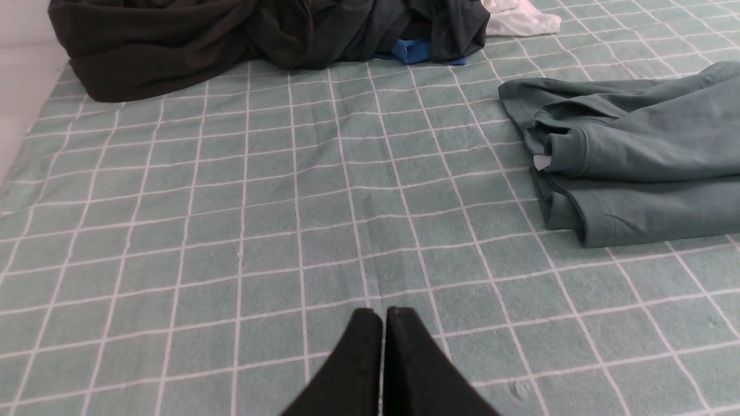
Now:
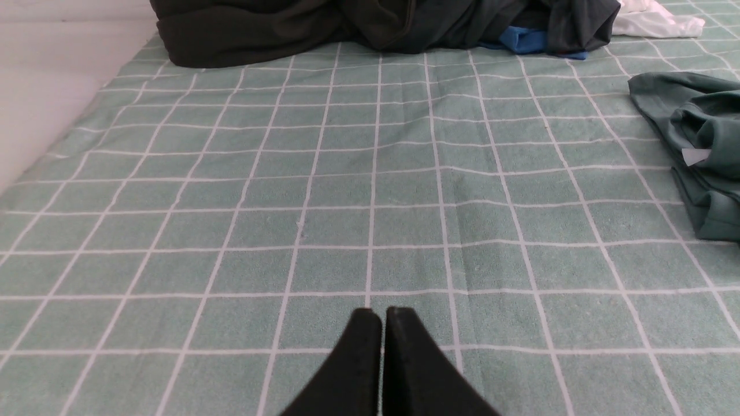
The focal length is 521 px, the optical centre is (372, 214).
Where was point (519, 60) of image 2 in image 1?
[410, 71]
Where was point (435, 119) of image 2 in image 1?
[343, 139]
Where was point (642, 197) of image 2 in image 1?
[506, 198]
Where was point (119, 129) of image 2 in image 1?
[57, 178]
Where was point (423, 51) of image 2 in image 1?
[326, 66]
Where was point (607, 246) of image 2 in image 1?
[480, 243]
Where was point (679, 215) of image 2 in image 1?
[534, 210]
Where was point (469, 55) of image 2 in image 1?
[367, 68]
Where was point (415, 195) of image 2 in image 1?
[333, 215]
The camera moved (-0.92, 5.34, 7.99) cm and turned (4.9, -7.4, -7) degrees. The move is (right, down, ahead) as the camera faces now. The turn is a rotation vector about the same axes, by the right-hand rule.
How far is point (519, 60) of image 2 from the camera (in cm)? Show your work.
Same point in image 1: (410, 71)
Lens distortion: small
Without the rotation = (410, 71) rotated by (-4.9, 7.4, 7) degrees = (492, 125)
Shift in y = 125 - 60 = 65 px
Pixels from centre = 125 - 214 = -89 px
Depth = (focal length * move down - pixels from centre * move ahead) / shift = (521 * 5.34 - (-89) * 7.99) / 65 = (2782.14 - (-711.11)) / 65 = 3493.25 / 65 = 53.7 cm
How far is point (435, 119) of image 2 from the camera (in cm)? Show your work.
Same point in image 1: (343, 139)
Lens distortion: small
Without the rotation = (343, 139) rotated by (-4.9, 7.4, 7) degrees = (417, 185)
Shift in y = 185 - 119 = 66 px
Pixels from centre = 185 - 214 = -29 px
Depth = (focal length * move down - pixels from centre * move ahead) / shift = (521 * 5.34 - (-29) * 7.99) / 66 = (2782.14 - (-231.71)) / 66 = 3013.85 / 66 = 45.7 cm
